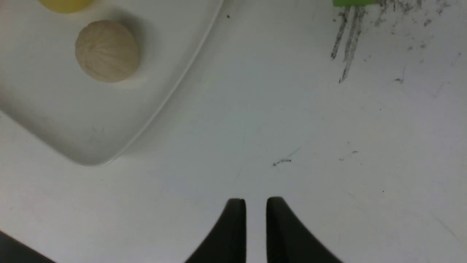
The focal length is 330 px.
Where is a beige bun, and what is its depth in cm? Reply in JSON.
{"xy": [107, 51], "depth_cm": 27.2}
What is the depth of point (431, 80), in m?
0.282
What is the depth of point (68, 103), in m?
0.316
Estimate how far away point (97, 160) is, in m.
0.310
